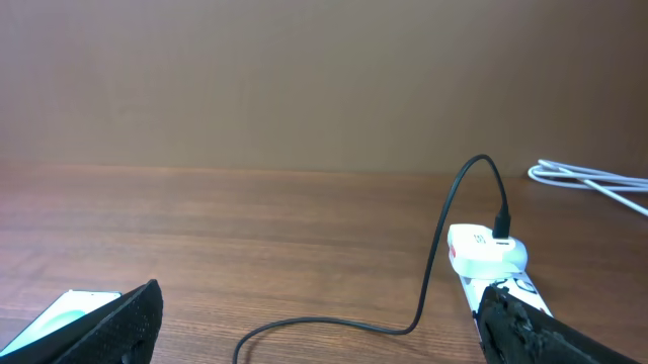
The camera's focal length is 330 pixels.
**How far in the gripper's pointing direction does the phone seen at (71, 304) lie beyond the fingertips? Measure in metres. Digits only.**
0.180

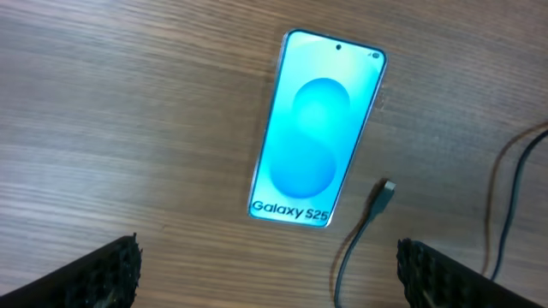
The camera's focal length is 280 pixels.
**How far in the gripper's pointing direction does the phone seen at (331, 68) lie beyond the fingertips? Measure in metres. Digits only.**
0.118

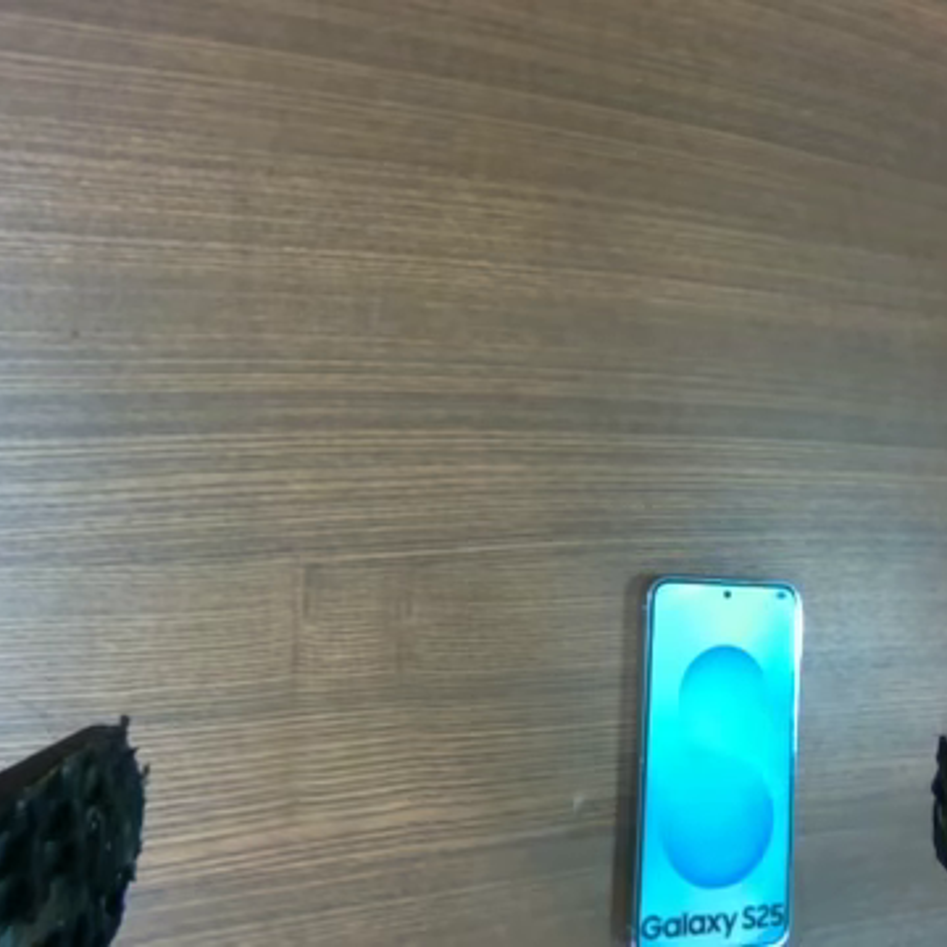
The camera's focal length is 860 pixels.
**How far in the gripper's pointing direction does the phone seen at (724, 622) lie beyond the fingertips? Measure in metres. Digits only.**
0.213

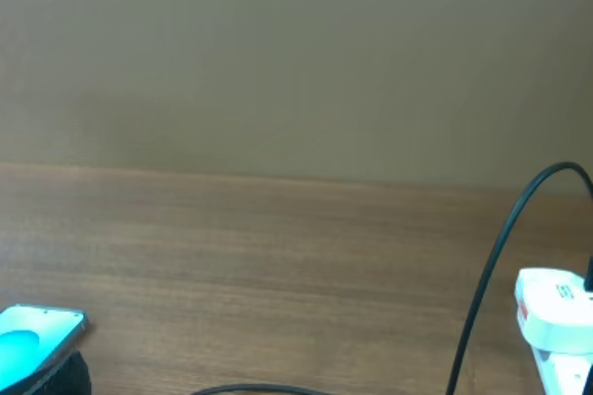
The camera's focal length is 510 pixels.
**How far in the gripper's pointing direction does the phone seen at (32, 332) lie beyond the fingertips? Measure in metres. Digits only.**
0.217

